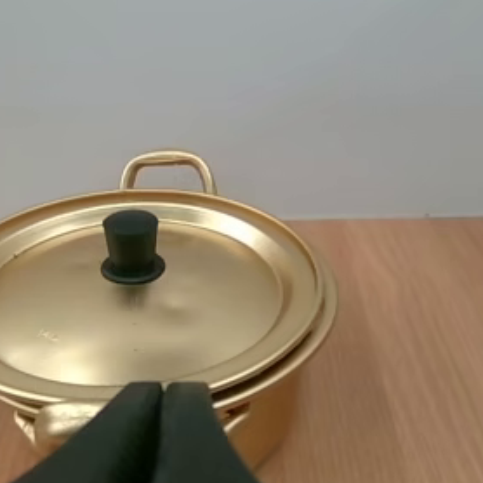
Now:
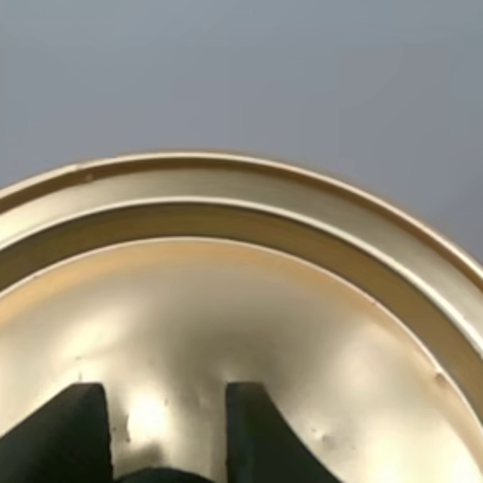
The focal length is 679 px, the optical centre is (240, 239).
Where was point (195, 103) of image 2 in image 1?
out of view
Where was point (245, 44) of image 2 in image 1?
out of view
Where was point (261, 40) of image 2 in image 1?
out of view
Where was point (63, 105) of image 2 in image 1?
out of view
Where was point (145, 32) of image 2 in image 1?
out of view
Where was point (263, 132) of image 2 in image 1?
out of view
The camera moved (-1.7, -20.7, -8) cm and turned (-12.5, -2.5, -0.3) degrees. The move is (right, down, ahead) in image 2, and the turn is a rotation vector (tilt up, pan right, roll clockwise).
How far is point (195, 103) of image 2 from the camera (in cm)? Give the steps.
Same point in image 1: out of view, so can't triangulate
Depth ≈ 41.2 cm
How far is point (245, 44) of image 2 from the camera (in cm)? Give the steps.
Same point in image 1: out of view, so can't triangulate
Depth ≈ 38.4 cm
